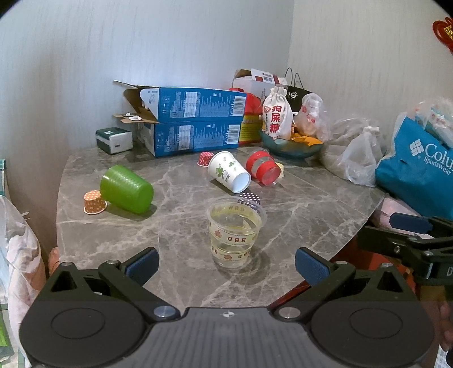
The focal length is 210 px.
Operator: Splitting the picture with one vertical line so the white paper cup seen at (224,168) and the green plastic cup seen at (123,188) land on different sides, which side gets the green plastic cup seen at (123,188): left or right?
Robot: left
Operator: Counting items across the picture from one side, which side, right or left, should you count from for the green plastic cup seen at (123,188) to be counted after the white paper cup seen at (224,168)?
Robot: right
